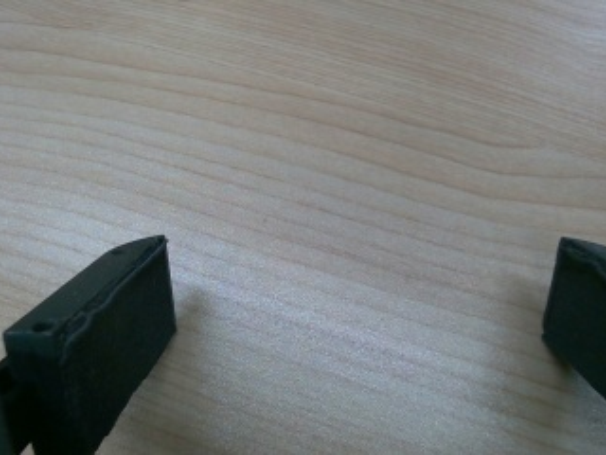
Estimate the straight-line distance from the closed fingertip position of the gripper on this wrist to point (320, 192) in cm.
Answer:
1.9

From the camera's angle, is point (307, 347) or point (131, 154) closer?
point (307, 347)

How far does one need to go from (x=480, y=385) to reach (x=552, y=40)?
12.1 cm

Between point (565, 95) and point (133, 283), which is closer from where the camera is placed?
point (133, 283)

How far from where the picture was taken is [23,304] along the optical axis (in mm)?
106

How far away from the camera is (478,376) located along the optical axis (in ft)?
0.305

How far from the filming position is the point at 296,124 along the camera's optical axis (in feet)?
0.419

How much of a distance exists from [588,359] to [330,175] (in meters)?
0.075

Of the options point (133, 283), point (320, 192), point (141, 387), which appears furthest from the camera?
point (320, 192)

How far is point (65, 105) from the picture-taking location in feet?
0.443

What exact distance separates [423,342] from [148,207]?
0.081 metres

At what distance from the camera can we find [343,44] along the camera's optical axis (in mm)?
142

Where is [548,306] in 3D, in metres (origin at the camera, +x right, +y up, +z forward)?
(0.049, -0.016, 0.080)

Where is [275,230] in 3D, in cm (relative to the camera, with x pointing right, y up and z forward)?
(-0.7, -0.1, 11.2)

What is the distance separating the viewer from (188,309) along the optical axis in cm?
10.4

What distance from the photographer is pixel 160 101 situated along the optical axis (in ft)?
0.440

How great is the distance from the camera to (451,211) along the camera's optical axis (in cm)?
11.2

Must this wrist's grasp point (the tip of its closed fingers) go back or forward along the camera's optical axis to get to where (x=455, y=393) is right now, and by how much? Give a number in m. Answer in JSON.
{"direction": "back", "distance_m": 0.020}

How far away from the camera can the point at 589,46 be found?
0.137m

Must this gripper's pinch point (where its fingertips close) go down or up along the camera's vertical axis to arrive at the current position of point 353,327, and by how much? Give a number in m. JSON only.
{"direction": "down", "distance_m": 0.018}

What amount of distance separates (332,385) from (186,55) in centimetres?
11.7

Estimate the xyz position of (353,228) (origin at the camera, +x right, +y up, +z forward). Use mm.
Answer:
(14, 0, 111)

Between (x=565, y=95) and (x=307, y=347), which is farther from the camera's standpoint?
(x=565, y=95)

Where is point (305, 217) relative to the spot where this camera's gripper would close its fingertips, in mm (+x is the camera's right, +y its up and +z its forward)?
(-13, 9, 1)

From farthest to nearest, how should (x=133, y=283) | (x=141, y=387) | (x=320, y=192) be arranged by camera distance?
(x=320, y=192)
(x=141, y=387)
(x=133, y=283)

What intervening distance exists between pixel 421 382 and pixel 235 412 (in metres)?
0.043

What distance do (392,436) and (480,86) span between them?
10.8cm
